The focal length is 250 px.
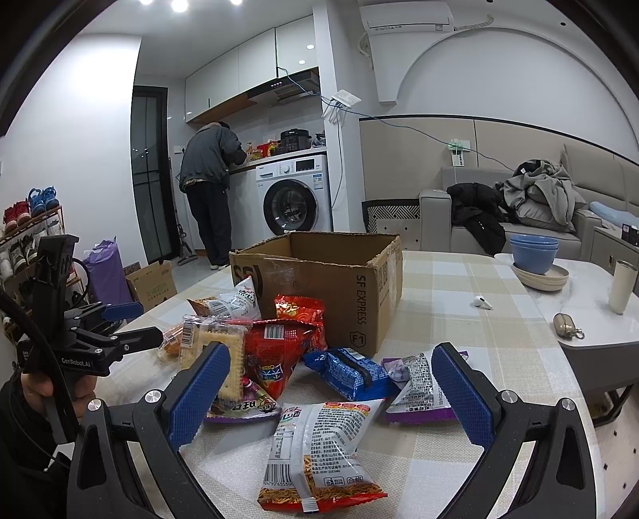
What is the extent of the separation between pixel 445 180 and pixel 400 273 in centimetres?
189.3

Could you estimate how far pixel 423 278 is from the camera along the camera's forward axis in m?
0.438

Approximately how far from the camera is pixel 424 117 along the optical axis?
1.739 meters

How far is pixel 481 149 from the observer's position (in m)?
1.647

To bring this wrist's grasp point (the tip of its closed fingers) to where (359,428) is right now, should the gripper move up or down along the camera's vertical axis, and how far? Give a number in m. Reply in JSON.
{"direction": "down", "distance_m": 0.067}

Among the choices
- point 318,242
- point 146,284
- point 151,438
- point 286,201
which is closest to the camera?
point 151,438

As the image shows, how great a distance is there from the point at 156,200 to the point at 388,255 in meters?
2.865

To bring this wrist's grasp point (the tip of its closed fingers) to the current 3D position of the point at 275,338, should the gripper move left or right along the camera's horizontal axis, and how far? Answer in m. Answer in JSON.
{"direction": "left", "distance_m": 0.050}

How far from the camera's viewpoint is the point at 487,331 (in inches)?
10.54

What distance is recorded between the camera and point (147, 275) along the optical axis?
1254 mm

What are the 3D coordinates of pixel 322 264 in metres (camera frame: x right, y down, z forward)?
(-0.009, -0.012, 0.239)

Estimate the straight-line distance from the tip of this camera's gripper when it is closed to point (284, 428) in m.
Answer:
0.078

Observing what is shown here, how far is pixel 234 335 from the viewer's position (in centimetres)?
19.1

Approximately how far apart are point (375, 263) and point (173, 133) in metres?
3.124

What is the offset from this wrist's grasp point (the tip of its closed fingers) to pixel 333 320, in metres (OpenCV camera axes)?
(0.002, 0.009, 0.126)

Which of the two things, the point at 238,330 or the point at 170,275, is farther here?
the point at 170,275

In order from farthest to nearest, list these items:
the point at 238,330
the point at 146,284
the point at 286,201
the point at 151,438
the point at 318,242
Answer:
the point at 286,201 → the point at 146,284 → the point at 318,242 → the point at 238,330 → the point at 151,438

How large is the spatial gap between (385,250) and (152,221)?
2813 millimetres

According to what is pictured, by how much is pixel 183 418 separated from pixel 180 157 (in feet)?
10.330

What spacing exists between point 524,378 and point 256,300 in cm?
31.8

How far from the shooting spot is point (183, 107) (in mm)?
2064

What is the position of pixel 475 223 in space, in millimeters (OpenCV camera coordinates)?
(853, -313, 1247)

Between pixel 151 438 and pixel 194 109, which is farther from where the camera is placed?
pixel 194 109

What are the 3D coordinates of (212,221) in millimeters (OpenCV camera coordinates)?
(-1008, -469, 1869)

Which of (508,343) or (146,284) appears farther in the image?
(146,284)

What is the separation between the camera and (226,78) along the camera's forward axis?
5.929 ft

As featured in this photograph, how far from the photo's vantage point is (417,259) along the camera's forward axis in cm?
53.4
